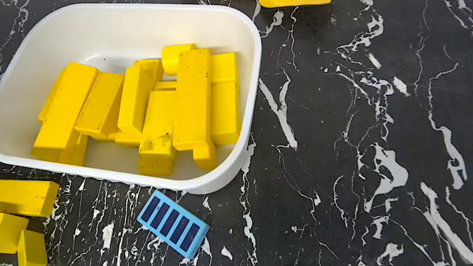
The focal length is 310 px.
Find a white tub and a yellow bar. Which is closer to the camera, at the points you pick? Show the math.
White tub: pixel (103, 36), depth ≈ 34.4 cm
Yellow bar: pixel (96, 121), depth ≈ 27.9 cm
Depths: 27.9 < 34.4
Closer: yellow bar
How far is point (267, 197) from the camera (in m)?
0.271
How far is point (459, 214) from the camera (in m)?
0.242
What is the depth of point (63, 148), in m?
0.276
